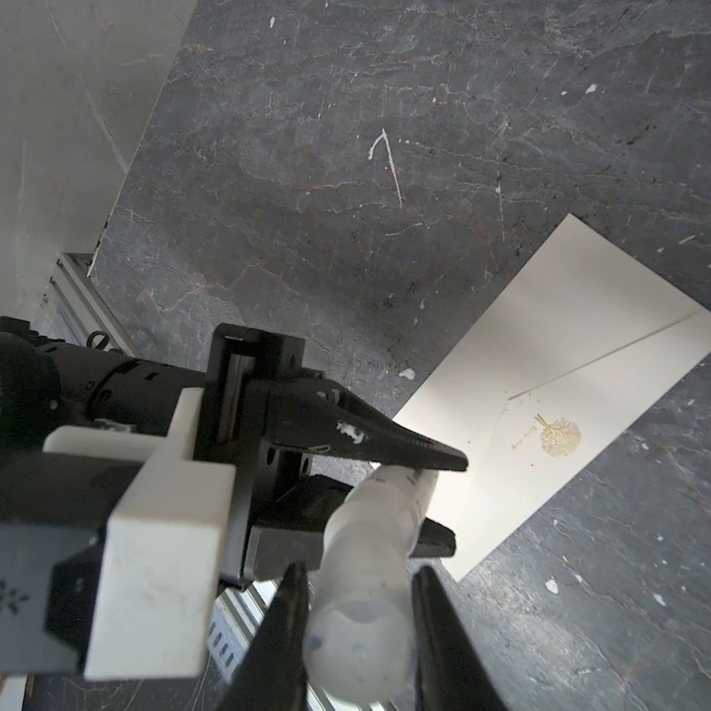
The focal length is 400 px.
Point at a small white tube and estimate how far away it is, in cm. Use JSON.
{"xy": [359, 643], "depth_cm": 7.5}
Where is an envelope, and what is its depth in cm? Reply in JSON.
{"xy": [588, 336], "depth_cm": 25.0}
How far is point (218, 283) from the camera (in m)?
0.428
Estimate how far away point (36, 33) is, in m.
0.470
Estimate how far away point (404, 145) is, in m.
0.328
